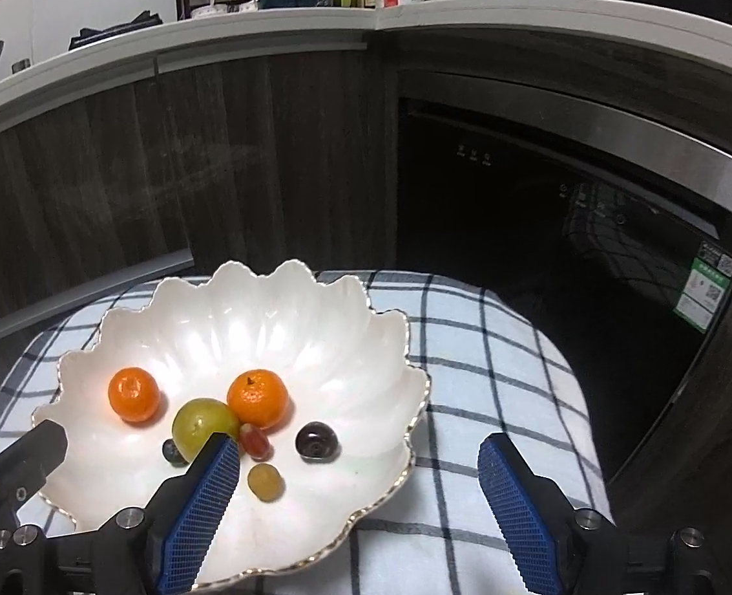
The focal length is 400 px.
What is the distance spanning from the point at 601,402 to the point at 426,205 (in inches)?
17.20

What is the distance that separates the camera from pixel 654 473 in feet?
1.219

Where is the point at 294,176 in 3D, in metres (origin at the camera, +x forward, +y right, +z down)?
(0.686, -0.126, -0.218)

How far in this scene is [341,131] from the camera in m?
0.681

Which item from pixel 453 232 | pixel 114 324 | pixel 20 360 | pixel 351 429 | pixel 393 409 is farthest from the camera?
pixel 453 232

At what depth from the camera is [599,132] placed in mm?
347

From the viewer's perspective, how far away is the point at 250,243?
0.710m

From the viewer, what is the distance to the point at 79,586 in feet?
0.169

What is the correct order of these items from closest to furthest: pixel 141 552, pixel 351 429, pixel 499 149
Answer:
pixel 141 552, pixel 351 429, pixel 499 149

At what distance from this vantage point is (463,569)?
19.0 centimetres

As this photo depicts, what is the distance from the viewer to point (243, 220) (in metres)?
0.679

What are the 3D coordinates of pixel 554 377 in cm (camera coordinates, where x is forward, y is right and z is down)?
(32.1, 16.8, 6.8)

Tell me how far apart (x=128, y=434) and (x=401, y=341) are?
23.1 cm

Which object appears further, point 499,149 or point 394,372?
point 499,149

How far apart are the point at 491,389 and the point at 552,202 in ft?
0.887

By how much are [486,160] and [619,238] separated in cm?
22.5

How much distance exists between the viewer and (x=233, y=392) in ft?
0.885

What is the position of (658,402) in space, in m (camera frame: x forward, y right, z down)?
(0.364, 0.345, 0.115)

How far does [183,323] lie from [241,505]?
18.2 cm

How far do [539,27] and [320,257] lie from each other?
0.590 metres

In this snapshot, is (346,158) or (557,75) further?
(346,158)

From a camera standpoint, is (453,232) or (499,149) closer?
(499,149)

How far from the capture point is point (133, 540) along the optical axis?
60 mm
